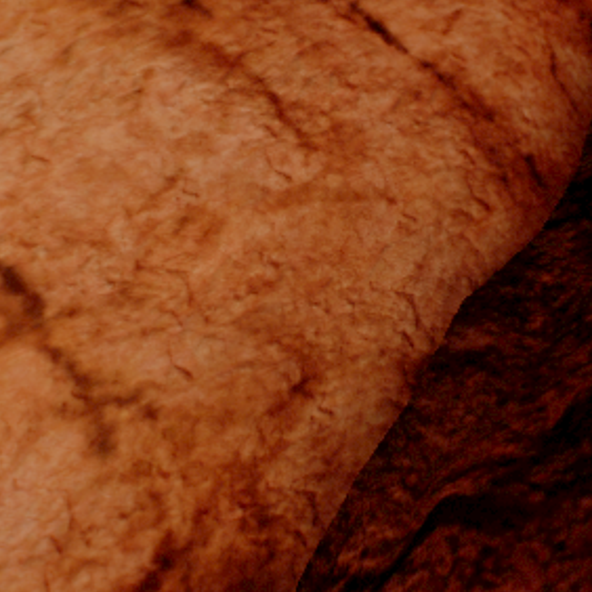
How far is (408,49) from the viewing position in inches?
121

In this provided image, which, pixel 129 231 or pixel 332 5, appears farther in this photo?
pixel 332 5

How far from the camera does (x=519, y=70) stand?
3.20 metres

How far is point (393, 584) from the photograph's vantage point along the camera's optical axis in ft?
7.50

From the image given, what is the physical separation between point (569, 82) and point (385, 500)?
90.6 inches

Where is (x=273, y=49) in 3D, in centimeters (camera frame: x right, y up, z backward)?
(-10, 113, -294)

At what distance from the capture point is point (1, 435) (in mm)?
2643

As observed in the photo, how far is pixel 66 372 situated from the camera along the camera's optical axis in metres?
2.69

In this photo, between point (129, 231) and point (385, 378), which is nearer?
point (129, 231)

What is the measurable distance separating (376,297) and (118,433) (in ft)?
3.89

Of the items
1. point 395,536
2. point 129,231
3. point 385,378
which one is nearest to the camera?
point 395,536

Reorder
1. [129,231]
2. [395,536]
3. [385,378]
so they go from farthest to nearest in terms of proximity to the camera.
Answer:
[385,378]
[129,231]
[395,536]

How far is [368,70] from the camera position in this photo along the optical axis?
9.79 feet

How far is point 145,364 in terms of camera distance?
9.04ft

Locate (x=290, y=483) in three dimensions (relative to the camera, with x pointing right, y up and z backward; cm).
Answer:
(-1, -77, -292)

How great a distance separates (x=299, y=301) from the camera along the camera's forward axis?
2865 millimetres

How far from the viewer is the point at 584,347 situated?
2418 mm

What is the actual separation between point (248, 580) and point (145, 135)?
1891 mm

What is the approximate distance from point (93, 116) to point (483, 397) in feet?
6.50

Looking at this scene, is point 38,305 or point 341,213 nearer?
point 38,305

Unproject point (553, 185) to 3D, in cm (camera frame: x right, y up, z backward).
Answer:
(128, 56, -325)

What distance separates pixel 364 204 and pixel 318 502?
50.6 inches

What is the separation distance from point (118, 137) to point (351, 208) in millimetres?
1035
